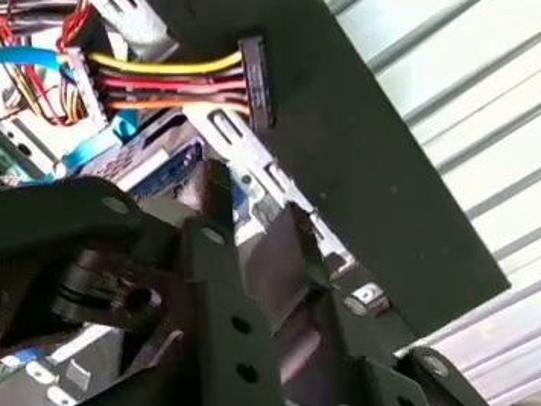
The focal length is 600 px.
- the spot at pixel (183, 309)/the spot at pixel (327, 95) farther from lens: the spot at pixel (327, 95)
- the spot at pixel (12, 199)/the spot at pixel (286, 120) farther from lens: the spot at pixel (286, 120)
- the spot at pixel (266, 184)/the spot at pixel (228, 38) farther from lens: the spot at pixel (266, 184)
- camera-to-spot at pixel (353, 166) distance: 18.8 cm
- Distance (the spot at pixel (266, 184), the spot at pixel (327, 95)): 3.5 cm
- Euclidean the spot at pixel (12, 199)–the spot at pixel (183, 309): 3.3 cm
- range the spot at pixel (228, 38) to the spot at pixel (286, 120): 2.9 cm
